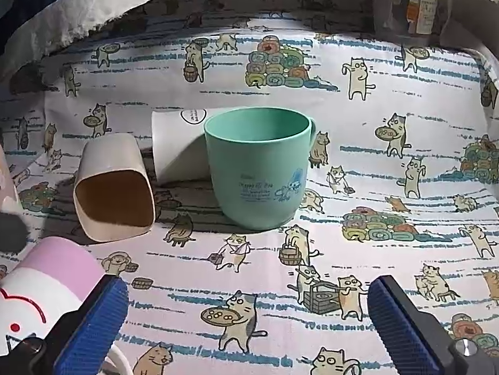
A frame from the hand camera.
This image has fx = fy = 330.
If the green cup at (258, 148) is tapped gently on its left side as the camera sees it, so it shifts a bit, are the beige square cup at (113, 196) and the green cup at (258, 148) closer together or further apart afterwards?
a) closer together
b) further apart
b) further apart

Tallying items from right to left across the image, does the beige square cup at (113, 196) get tallied before the green cup at (258, 148)?
a) yes
b) no
b) no

